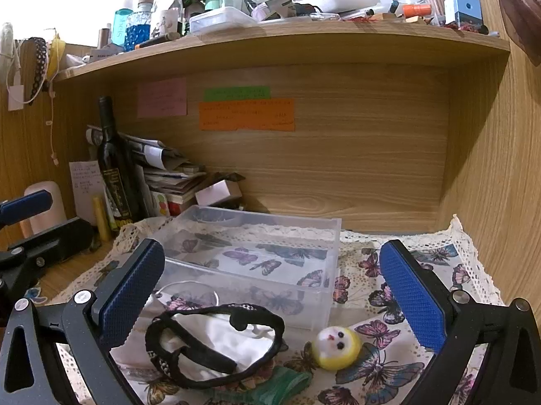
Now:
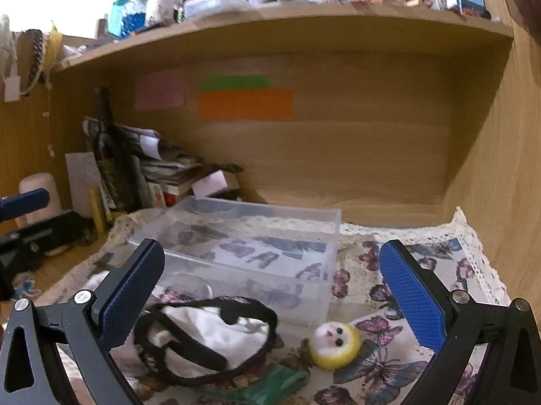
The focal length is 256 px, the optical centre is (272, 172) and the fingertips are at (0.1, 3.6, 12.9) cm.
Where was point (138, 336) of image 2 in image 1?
[149, 342]
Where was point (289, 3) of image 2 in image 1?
[292, 20]
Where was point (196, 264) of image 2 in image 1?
[201, 272]
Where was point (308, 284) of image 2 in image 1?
[310, 290]
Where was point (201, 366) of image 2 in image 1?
[212, 370]
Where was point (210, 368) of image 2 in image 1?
[220, 371]
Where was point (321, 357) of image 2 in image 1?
[323, 360]
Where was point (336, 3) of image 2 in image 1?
[337, 20]
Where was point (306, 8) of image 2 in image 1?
[309, 25]
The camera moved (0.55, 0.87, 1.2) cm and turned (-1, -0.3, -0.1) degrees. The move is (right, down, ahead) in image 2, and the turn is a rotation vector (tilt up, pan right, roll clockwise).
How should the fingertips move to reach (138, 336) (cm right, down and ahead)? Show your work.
Match in image 1: (149, 342)
Lens distortion: too large to triangulate
Estimated depth ~ 15.1 cm
Right of the camera ~ -10.7 cm
Down from the camera ~ 13.0 cm
Offset = (right, down, depth) - fingertips = (-10.7, 13.0, 15.1) - (0.1, 3.6, 12.9) = (-10.8, 9.4, 2.2) cm
Between the fingers? no
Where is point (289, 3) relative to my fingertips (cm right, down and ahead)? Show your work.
Match in image 1: (292, 20)
Lens distortion: too large to triangulate
Estimated depth ~ 22.5 cm
Right of the camera ~ 1.7 cm
Down from the camera ~ -17.7 cm
Offset = (right, down, depth) - fingertips = (1.7, -17.7, 22.5) - (0.1, 3.6, 12.9) = (1.6, -21.3, 9.6) cm
Between the fingers? no
